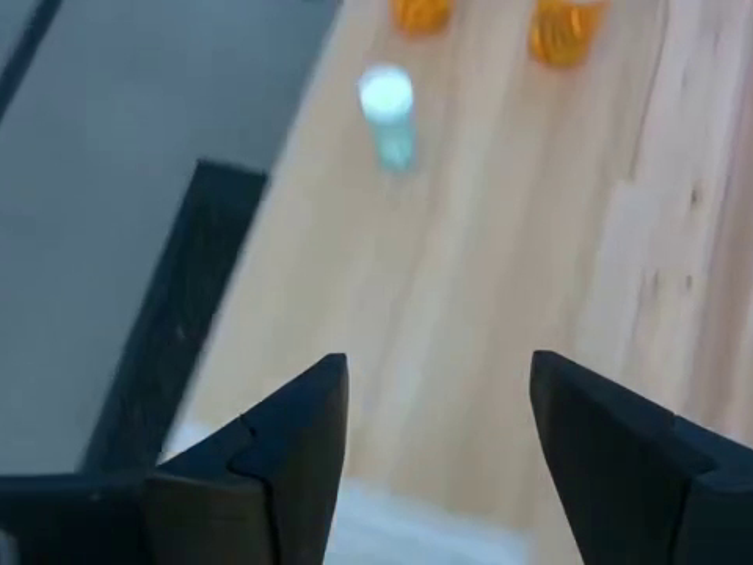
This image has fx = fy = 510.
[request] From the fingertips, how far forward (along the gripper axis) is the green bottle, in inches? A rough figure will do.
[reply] 7
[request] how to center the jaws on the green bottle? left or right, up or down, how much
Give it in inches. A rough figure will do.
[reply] left: 1 / up: 2
